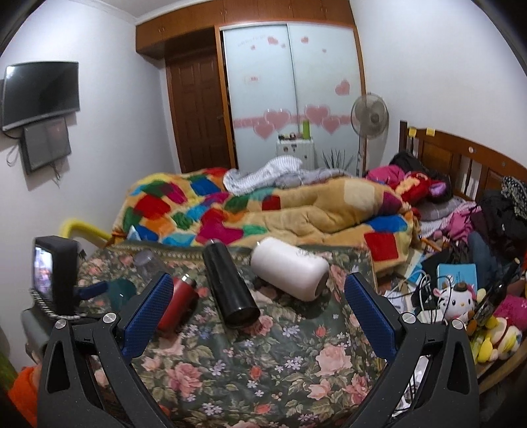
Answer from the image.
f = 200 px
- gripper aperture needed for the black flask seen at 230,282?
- 2.4in.
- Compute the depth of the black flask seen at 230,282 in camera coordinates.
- 13.0in.
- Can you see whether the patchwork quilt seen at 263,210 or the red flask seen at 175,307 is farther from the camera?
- The patchwork quilt.
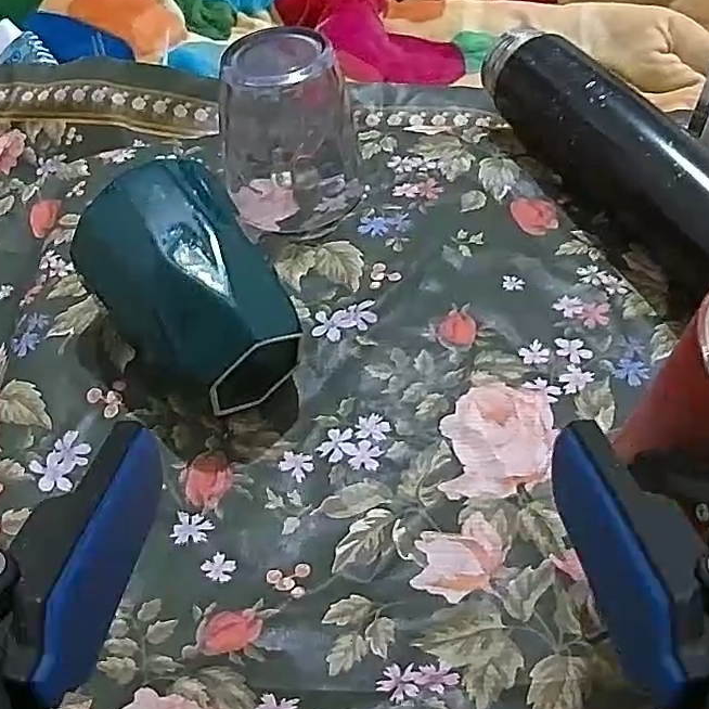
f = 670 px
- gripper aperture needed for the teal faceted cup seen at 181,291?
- 2.6in.
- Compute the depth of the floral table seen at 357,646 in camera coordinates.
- 7.6in.
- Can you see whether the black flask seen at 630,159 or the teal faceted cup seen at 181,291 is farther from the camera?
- The black flask.
